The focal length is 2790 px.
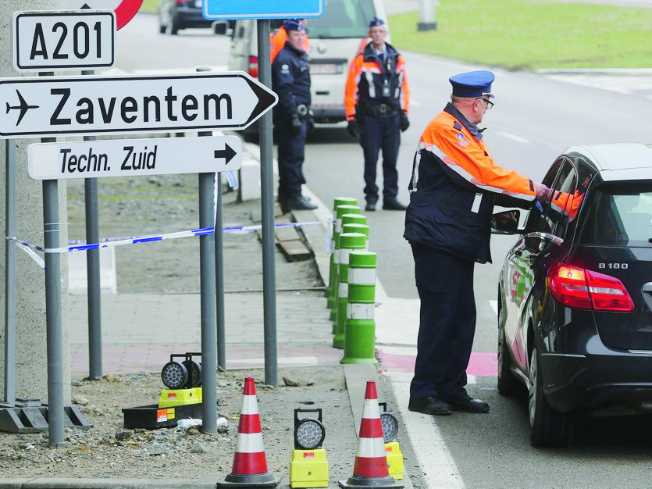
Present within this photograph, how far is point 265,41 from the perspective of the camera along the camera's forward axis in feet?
55.5

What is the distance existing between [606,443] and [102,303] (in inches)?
373

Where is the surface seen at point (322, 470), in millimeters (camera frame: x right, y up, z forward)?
(-17, -994, 12281)

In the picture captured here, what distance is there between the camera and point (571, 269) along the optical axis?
44.4ft

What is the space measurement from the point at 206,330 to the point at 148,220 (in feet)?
64.0

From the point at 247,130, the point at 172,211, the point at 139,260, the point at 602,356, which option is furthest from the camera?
the point at 247,130

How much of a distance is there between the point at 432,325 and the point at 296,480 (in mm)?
3810

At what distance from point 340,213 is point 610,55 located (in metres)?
52.7

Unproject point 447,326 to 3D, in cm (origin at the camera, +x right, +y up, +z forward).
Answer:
(69, -47, 1587)

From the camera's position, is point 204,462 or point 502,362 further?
point 502,362

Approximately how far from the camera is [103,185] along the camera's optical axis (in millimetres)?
40569

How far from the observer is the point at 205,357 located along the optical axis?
14.1 m

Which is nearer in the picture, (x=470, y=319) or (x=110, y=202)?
(x=470, y=319)

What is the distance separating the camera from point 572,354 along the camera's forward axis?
44.1 feet

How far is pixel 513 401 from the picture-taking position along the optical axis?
54.8 feet

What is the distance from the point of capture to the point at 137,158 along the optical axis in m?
13.7

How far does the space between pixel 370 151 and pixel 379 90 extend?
769 mm

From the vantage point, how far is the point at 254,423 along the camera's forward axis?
12.2m

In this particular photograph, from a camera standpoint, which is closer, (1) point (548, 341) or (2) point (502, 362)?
(1) point (548, 341)

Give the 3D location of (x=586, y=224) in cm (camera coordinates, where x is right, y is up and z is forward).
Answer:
(127, 10, 1365)

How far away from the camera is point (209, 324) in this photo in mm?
14103

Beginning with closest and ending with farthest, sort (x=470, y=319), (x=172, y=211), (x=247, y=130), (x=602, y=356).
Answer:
1. (x=602, y=356)
2. (x=470, y=319)
3. (x=172, y=211)
4. (x=247, y=130)

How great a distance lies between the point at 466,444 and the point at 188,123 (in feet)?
7.51
